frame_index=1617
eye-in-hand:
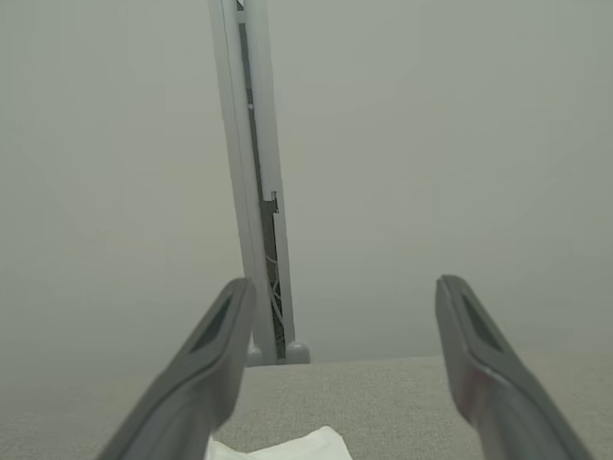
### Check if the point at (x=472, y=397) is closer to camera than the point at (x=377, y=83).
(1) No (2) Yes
(2)

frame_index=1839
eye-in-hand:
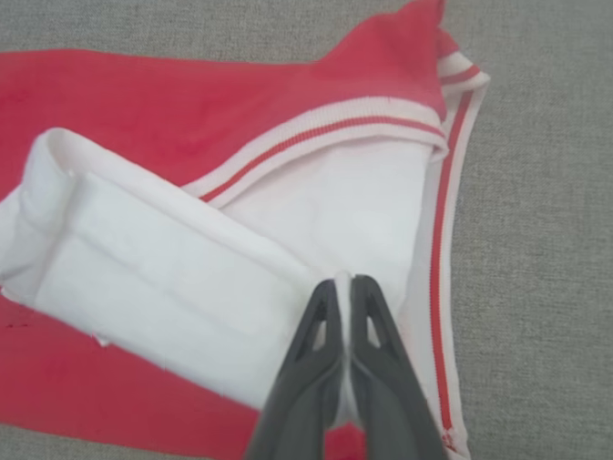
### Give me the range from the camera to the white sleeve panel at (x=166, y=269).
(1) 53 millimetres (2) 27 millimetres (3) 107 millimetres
(3)

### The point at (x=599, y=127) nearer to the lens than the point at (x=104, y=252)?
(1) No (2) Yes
(1)

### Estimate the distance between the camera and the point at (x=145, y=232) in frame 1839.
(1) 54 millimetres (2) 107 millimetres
(2)

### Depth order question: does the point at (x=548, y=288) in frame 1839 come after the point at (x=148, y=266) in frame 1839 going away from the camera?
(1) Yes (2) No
(1)

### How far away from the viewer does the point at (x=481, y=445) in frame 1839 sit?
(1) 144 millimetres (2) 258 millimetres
(1)

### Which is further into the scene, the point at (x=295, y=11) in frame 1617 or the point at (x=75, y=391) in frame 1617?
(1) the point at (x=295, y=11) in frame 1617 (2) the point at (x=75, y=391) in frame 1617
(1)

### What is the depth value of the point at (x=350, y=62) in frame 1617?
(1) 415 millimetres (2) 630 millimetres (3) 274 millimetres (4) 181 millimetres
(2)

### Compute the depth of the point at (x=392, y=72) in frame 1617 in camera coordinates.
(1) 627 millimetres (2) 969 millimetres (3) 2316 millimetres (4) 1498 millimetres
(1)

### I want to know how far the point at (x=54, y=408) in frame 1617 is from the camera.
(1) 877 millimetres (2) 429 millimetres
(2)

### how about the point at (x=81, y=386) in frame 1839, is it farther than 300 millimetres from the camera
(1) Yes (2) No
(2)

